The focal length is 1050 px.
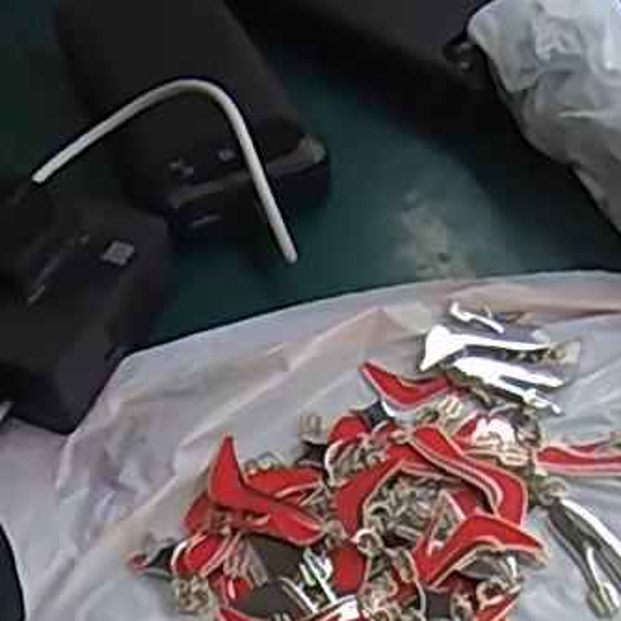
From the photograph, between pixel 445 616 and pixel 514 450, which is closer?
pixel 445 616

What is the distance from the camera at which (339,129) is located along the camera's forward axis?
525 mm

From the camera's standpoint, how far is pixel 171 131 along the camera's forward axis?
39.4cm

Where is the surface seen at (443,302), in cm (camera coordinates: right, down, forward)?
(4.7, -0.3, 36.9)

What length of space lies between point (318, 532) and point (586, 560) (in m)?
0.080

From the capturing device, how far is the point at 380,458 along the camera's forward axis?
1.077 ft

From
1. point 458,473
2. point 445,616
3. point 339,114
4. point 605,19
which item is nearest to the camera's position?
point 445,616

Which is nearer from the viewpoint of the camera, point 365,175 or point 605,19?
point 605,19

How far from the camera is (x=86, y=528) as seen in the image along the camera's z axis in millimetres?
309

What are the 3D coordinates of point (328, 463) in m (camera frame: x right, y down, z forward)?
(0.006, 0.048, 0.328)

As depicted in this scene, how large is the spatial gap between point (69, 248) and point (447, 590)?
169 mm

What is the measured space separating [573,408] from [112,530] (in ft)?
0.498

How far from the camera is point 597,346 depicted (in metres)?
0.357

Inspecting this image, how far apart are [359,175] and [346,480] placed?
24.1cm

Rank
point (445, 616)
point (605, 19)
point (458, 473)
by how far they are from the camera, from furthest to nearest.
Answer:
1. point (605, 19)
2. point (458, 473)
3. point (445, 616)

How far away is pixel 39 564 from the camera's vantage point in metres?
0.294

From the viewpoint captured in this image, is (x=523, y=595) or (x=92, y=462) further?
(x=92, y=462)

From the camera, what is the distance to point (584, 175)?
1.321 feet

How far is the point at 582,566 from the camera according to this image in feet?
1.004

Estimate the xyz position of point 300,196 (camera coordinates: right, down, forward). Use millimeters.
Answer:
(-4, -44, 408)

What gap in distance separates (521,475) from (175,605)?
0.368 ft

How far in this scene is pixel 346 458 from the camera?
330 millimetres

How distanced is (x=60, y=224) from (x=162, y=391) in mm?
66
